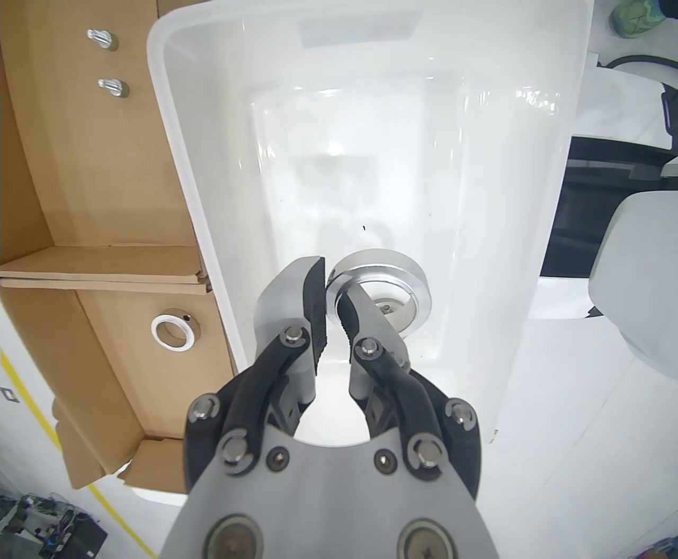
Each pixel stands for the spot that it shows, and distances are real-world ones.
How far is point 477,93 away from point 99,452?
1.913 ft

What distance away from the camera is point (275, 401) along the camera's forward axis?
0.251 feet

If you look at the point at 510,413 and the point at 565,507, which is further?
the point at 565,507

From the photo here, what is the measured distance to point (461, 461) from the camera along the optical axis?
65mm

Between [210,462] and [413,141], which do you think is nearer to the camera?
[210,462]

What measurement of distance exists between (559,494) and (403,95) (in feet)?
8.651

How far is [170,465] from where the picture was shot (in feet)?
1.138

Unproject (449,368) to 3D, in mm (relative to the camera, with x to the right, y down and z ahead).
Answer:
(140, 101, 294)

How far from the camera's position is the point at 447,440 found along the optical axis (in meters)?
0.069

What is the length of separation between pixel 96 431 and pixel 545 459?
6.851ft

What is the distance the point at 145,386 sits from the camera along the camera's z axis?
33.2cm

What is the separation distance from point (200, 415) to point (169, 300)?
24.4 centimetres

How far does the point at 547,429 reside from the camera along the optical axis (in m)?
1.265

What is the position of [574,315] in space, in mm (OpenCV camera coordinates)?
(665, 89, 651)

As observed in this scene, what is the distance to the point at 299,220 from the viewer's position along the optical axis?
231 millimetres

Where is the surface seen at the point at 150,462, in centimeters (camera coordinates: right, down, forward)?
(-26.3, 26.3, 34.9)

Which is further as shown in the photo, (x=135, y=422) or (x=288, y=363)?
(x=135, y=422)

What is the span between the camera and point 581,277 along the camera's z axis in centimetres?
58.5

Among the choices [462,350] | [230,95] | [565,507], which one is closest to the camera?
[230,95]

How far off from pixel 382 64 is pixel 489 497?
2328mm

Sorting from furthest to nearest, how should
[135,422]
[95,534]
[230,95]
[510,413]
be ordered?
[95,534] → [510,413] → [135,422] → [230,95]

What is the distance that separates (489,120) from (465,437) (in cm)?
22.9

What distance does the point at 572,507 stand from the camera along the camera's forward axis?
5.425ft
